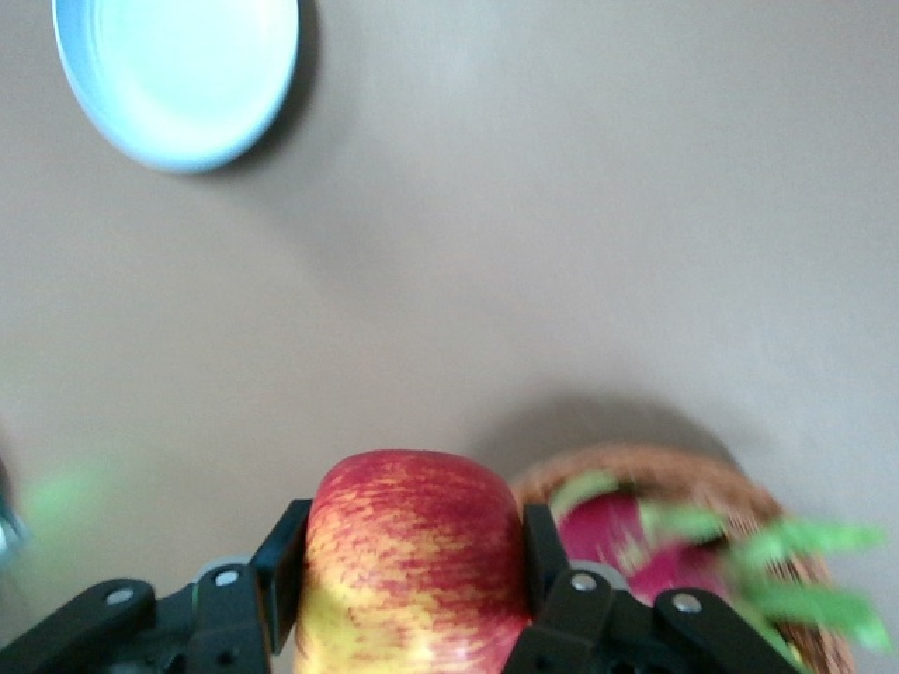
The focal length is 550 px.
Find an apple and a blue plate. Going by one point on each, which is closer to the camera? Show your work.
Apple: at (416, 586), depth ≈ 11.6 cm
Blue plate: at (183, 80), depth ≈ 41.2 cm
Compare the depths: 11.6 < 41.2
Answer: apple
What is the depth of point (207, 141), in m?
0.410
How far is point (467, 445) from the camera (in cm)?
44.1
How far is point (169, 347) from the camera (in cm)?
47.6
